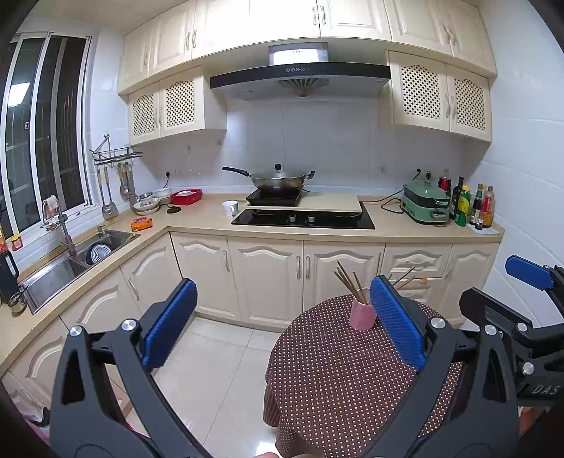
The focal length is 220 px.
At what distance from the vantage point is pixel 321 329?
22.41 inches

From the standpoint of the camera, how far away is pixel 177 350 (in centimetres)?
112.0

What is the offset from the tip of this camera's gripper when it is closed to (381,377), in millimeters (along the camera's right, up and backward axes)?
(242, -357, -255)

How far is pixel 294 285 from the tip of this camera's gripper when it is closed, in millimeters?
1062

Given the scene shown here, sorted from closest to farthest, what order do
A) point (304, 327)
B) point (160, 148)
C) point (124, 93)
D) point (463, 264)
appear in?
1. point (304, 327)
2. point (463, 264)
3. point (124, 93)
4. point (160, 148)

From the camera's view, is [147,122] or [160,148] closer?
[147,122]

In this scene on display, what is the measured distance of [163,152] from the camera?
1.640 m

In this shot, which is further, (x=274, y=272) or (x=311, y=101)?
(x=311, y=101)

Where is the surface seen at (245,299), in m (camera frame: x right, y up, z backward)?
(-0.232, -0.502, -1.254)

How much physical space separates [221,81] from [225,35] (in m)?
0.332

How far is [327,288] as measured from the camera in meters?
1.101

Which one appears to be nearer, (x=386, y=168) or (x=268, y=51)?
(x=268, y=51)

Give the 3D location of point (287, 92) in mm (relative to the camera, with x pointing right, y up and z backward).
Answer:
(26, 809, -1238)

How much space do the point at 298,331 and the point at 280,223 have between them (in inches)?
25.01

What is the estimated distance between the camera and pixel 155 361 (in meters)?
0.063

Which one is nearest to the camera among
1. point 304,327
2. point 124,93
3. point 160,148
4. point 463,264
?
point 304,327

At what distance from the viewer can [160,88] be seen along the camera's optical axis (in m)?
1.137

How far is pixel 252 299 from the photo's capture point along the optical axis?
1240 millimetres

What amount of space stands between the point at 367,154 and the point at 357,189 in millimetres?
256

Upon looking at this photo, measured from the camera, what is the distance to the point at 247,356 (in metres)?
1.142

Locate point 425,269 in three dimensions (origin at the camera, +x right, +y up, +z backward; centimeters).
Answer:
(75.2, -27.6, -95.3)

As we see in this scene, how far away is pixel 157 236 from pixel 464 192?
5.806 ft

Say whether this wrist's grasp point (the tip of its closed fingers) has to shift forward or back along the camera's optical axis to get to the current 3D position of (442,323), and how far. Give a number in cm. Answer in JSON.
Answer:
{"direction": "back", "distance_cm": 7.1}

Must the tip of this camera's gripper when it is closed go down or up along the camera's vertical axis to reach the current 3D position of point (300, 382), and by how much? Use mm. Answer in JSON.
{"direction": "down", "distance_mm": 358}

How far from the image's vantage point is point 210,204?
1.498m

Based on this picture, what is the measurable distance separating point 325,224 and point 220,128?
3.166ft

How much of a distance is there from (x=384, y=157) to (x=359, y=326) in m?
1.158
